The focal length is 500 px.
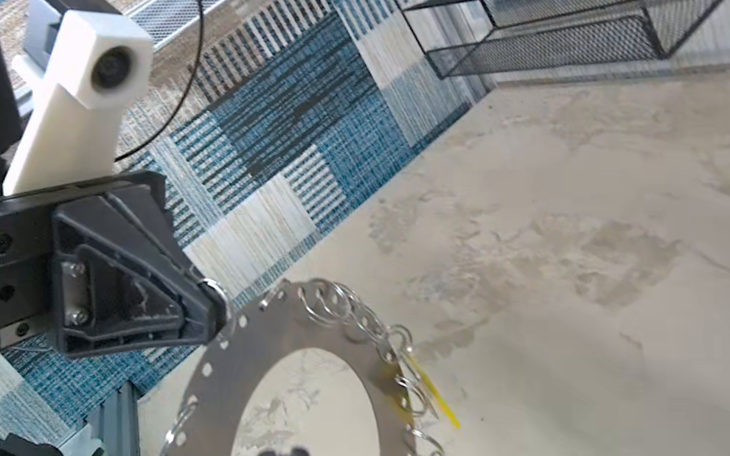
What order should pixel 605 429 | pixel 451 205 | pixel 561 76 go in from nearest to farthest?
1. pixel 605 429
2. pixel 451 205
3. pixel 561 76

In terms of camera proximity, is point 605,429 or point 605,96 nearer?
point 605,429

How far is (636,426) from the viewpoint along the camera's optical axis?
336mm

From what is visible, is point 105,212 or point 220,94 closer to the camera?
point 105,212

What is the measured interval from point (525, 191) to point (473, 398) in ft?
0.824

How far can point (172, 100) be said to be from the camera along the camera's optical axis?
0.672 meters

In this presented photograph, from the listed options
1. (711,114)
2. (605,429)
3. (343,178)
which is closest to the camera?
(605,429)

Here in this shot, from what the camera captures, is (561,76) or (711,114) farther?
(561,76)

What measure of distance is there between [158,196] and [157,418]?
45.0cm

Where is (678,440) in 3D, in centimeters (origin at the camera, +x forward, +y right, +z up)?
(31.9, 16.8, -10.8)

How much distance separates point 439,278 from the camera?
1.751 ft

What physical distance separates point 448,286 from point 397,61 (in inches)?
17.28

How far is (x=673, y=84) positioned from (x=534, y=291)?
29.9cm

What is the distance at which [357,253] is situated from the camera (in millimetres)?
657

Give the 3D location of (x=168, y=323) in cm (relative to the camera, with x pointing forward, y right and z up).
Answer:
(18.9, -7.8, -3.5)

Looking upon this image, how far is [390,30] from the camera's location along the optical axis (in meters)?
0.811

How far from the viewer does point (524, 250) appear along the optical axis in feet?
1.653

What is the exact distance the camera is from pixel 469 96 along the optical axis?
90.1 cm

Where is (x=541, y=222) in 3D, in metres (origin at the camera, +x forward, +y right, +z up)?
(0.522, 0.166, 0.008)

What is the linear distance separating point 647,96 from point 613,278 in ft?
0.882

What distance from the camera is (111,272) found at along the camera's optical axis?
20.1 cm

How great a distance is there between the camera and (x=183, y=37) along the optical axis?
66.1cm

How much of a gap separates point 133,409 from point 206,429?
563 mm
